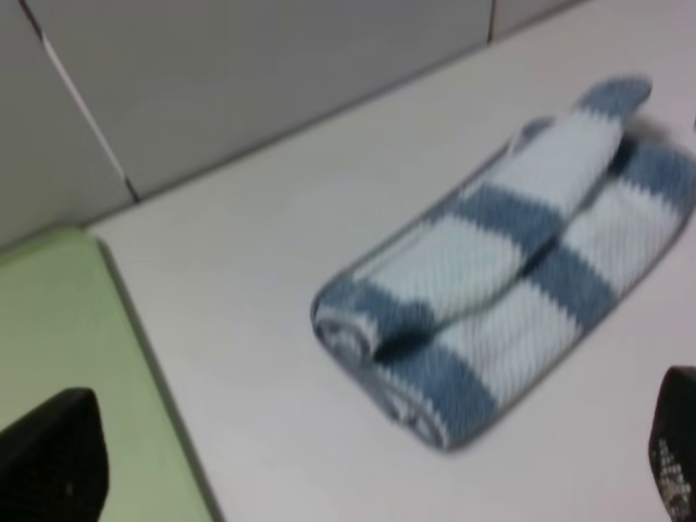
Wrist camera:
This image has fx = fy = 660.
### Work out whether the spot at pixel (661, 45) or the spot at pixel (539, 281) is the more distant one. Tell me briefly.
Probably the spot at pixel (661, 45).

### how far is it the spot at pixel (221, 311) to the spot at pixel (195, 89)
Use inches. Answer in a sentence.
The distance is about 7 in.

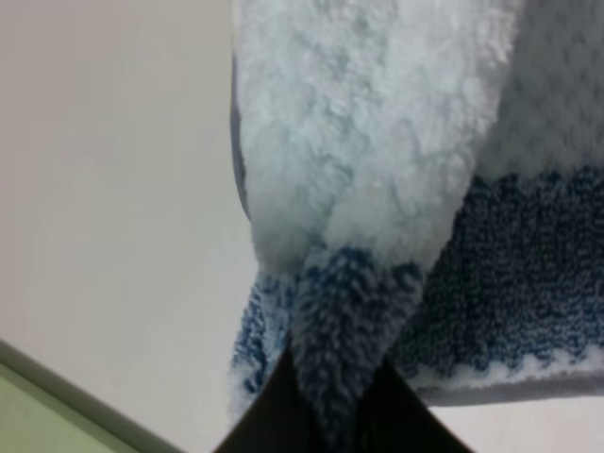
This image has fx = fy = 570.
### Work out whether the spot at pixel (202, 34) or the spot at pixel (110, 270) is the more distant one. Tell me briefly.
Probably the spot at pixel (110, 270).

### how far is it the spot at pixel (203, 43) to the spot at pixel (110, 270)
Use inches. Answer in a sentence.
The distance is about 5 in.

